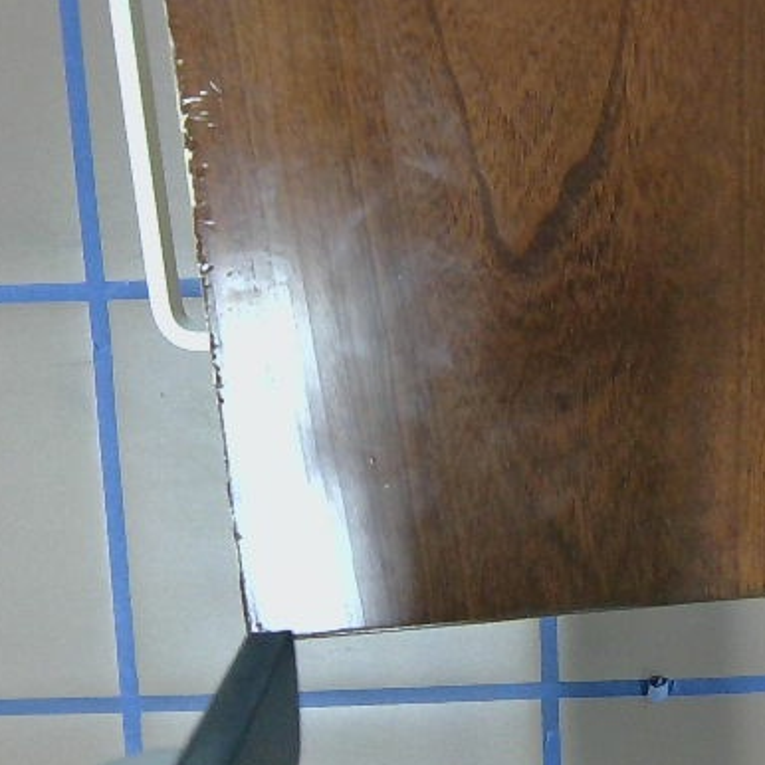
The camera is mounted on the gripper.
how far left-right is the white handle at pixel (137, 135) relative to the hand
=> left: 0.147 meters
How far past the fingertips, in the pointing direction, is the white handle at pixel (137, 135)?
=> 0.190 meters
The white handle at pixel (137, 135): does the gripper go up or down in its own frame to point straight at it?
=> up
